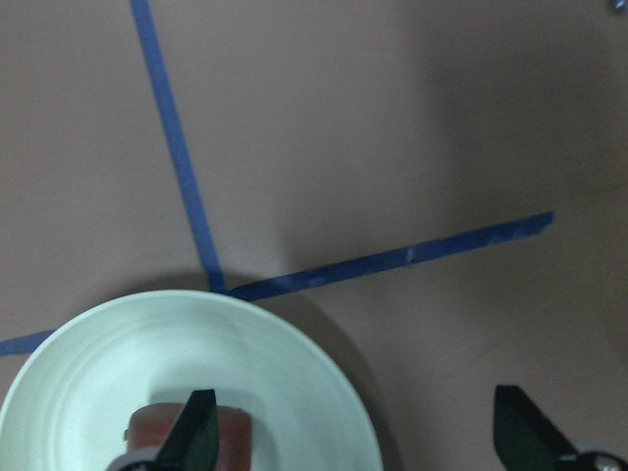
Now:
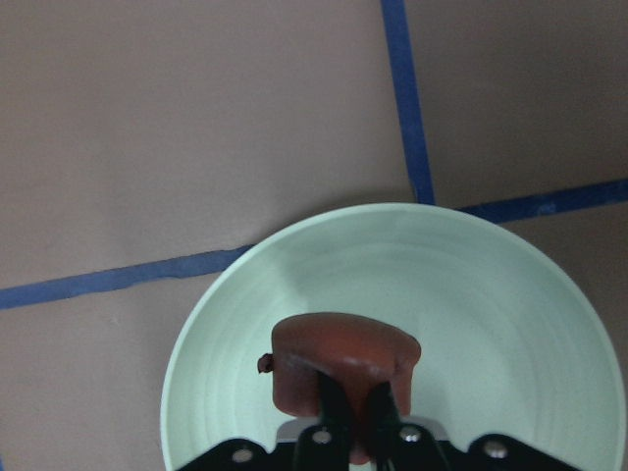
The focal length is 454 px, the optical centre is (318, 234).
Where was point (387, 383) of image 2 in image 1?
on the gripper
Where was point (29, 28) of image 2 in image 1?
out of view
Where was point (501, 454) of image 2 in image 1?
on the gripper
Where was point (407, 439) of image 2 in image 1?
on the gripper
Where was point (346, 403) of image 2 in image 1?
on the gripper
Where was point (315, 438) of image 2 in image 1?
on the gripper
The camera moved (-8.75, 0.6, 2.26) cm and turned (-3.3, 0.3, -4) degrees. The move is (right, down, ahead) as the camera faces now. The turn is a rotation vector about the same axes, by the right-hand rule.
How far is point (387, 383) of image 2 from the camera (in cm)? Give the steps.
Match in image 1: it moves with the camera, so can't triangulate
Depth by eye ≈ 14.7 cm
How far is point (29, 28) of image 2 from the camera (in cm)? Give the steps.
Match in image 1: out of view, so can't triangulate
Depth by eye ≈ 21.6 cm
